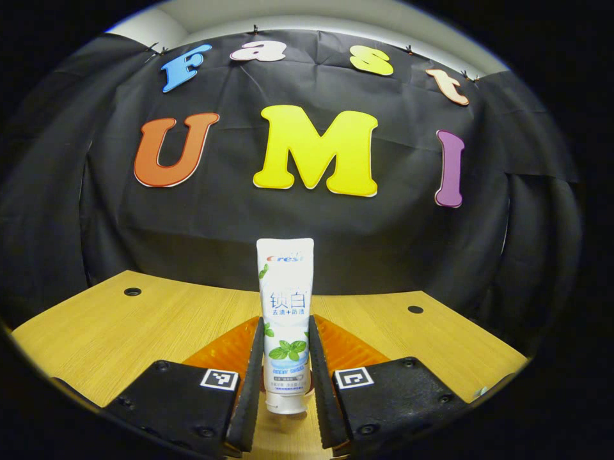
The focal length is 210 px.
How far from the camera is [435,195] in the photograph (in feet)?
1.81

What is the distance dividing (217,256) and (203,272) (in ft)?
0.23

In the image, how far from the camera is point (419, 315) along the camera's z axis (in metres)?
0.44

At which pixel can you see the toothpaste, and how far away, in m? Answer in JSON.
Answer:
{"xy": [285, 319], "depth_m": 0.118}

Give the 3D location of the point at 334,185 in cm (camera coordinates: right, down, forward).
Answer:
(7.4, -13.2, 52.3)

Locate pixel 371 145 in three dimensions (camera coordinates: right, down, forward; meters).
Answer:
(0.193, -0.275, 0.528)

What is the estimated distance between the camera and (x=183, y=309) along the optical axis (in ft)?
1.16

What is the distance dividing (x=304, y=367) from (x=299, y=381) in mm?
15

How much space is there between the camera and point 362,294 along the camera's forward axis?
22.68 inches

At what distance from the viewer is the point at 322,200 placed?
525 millimetres

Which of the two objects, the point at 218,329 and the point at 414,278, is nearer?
the point at 218,329

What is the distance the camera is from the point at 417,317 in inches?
16.92

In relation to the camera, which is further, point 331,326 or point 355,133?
point 355,133

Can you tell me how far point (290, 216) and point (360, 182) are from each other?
21.8 cm

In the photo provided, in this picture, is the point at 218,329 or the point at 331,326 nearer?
the point at 331,326

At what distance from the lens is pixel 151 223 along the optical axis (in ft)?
1.53

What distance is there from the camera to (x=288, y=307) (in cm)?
12.0

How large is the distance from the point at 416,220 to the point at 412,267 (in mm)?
171
